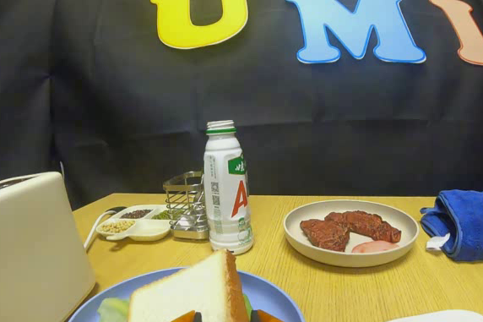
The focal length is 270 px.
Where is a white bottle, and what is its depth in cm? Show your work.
Pixel: (222, 159)
Opposite edges: (205, 189), (246, 185)
Span in pixels = √((246 - 205)² + (189 - 185)²) = 41 px
True span ≈ 5.4 cm
Distance = focal length · true span / span in pixels = 270 · 5.4 / 41 = 35.6 cm
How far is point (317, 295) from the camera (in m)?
0.260
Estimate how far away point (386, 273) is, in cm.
27.7
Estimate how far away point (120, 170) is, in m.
0.774
